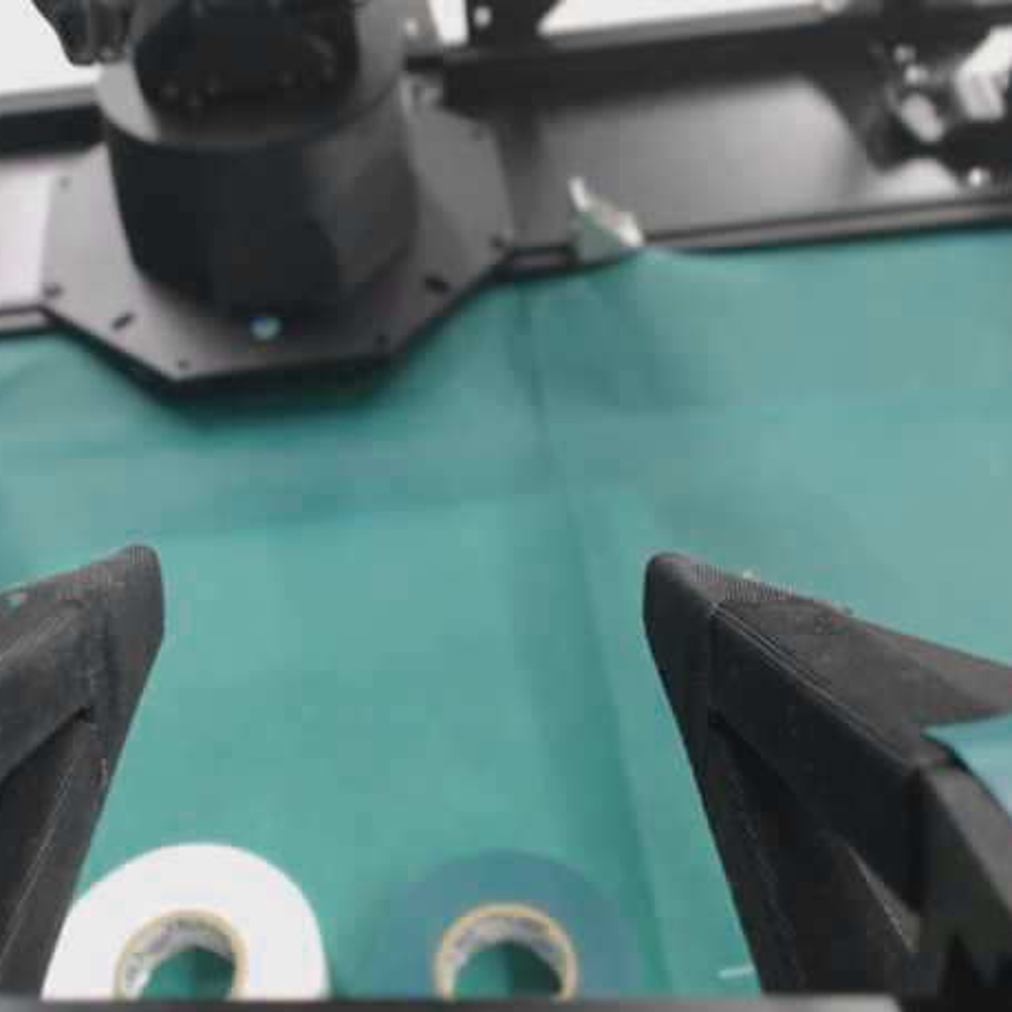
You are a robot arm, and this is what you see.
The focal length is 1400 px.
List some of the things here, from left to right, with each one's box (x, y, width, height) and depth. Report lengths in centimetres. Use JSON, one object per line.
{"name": "white tape roll", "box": [44, 844, 285, 157], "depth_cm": 39.8}
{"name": "blue tape roll", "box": [366, 851, 276, 148], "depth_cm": 39.1}

